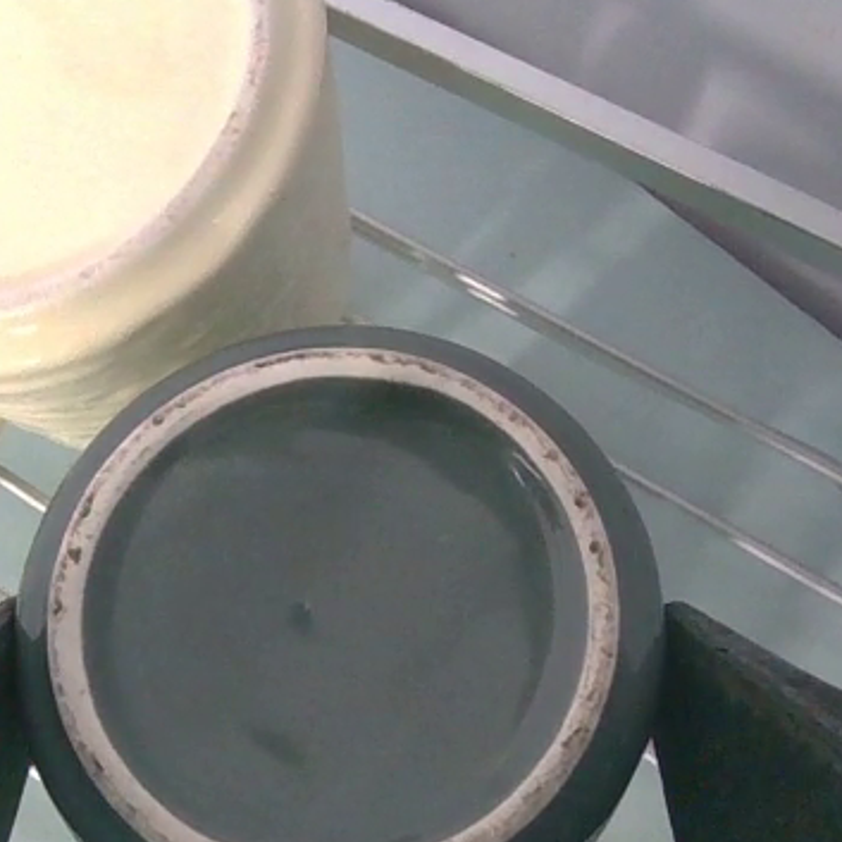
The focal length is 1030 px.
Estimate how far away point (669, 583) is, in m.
0.25
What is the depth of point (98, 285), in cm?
14.6
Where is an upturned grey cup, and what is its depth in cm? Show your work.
Location: (337, 504)
Edges: (22, 697), (654, 701)
Apparent span = √((654 − 22)² + (701 − 697)²) = 632 px
Real span ≈ 7.5 cm
Distance from the camera = focal length × real span / apparent span = 1030 × 7.5 / 632 = 12.2 cm
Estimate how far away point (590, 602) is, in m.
0.12
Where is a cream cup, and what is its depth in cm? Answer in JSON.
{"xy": [29, 122], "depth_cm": 15.4}
